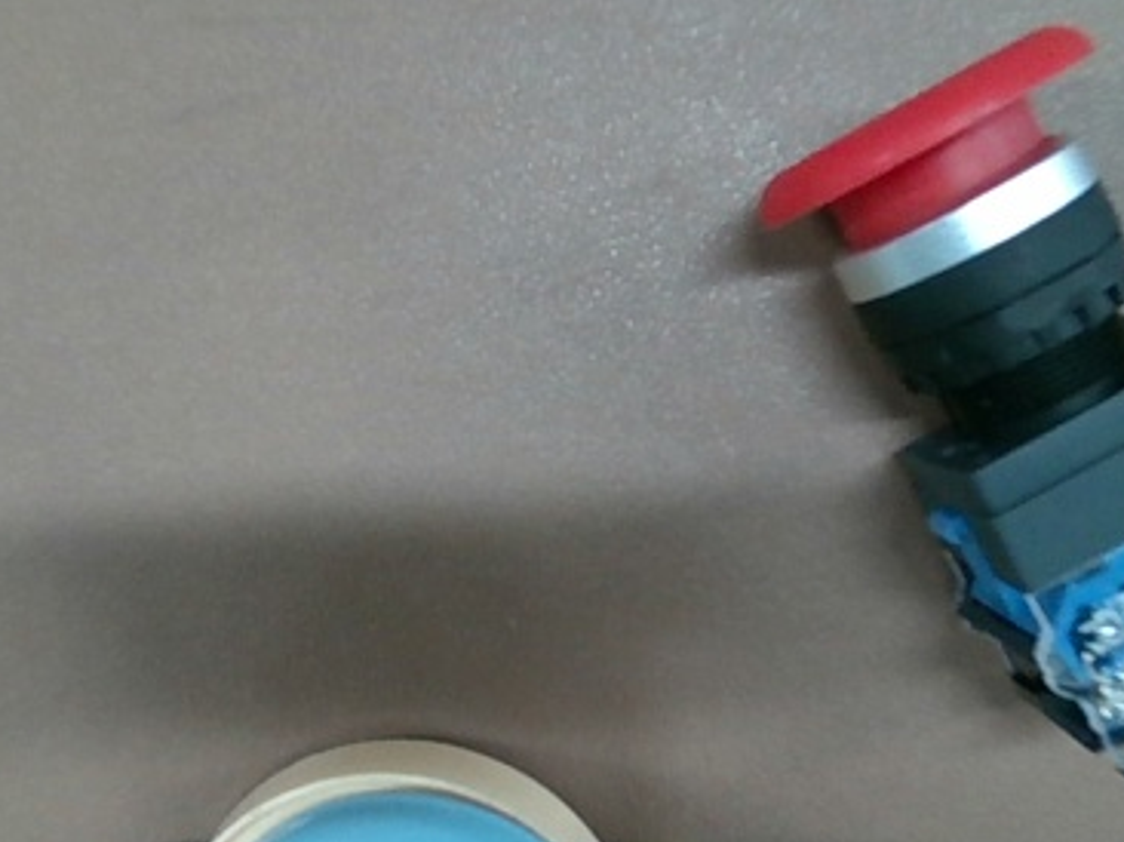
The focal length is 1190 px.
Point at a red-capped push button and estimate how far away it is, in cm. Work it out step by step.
Location: (956, 136)
Edge pixels: (909, 99), (966, 201)
Size in the image = √((966 − 909)² + (201 − 99)²) = 117 px
Actual size ≈ 1.2 cm
Distance from the camera = focal length × actual size ÷ size in the image = 1190 × 1.2 ÷ 117 = 12.2 cm
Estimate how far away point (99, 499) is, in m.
0.164
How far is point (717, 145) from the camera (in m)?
0.153
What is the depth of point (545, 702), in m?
0.162
